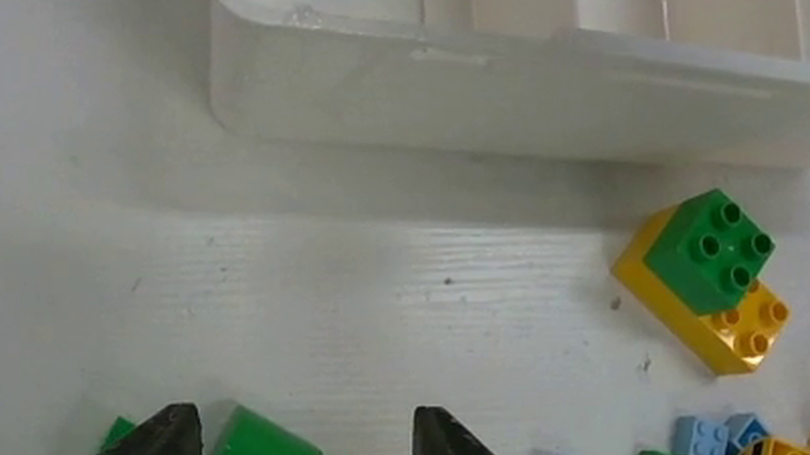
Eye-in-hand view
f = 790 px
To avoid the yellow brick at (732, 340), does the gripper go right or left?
left
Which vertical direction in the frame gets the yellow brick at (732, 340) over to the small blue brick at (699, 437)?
down
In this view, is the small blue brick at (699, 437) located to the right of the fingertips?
yes
